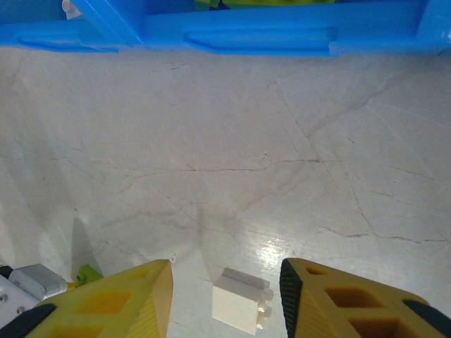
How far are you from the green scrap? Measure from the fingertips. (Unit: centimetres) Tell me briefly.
Looks like 28 centimeters.

